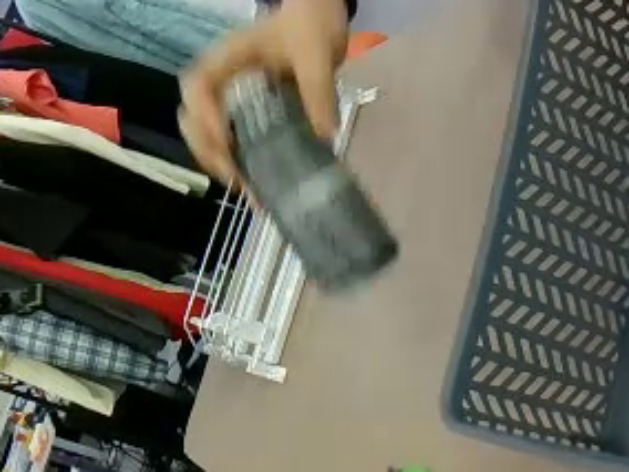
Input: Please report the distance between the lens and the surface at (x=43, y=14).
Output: 212.7 cm
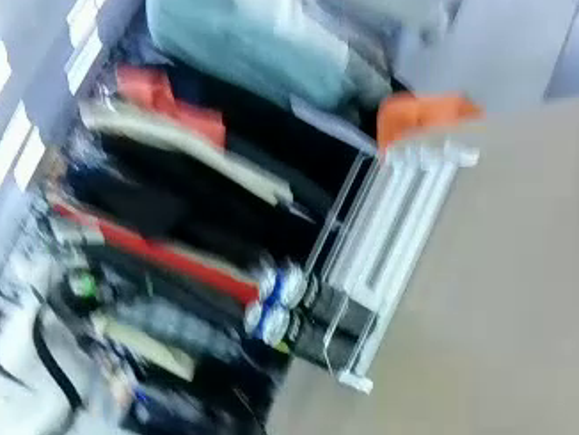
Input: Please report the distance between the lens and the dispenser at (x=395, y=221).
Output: 101.7 cm
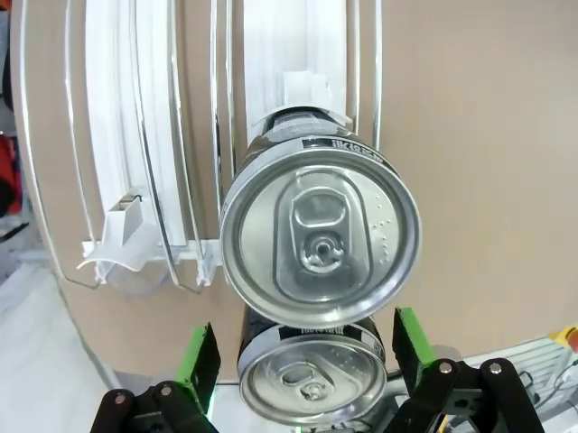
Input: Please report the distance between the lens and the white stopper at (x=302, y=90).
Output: 19.8 cm
